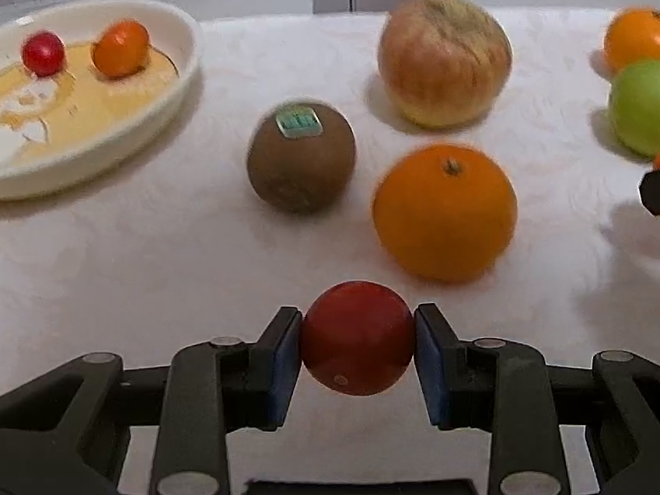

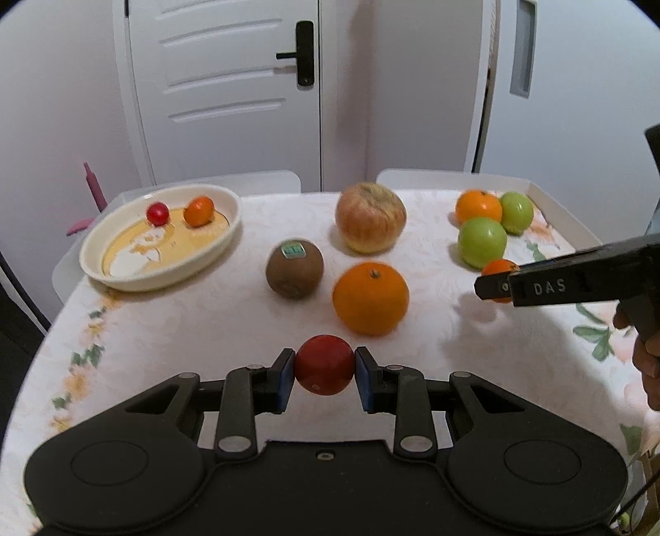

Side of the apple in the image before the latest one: right.
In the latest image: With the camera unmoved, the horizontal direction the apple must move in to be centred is left.
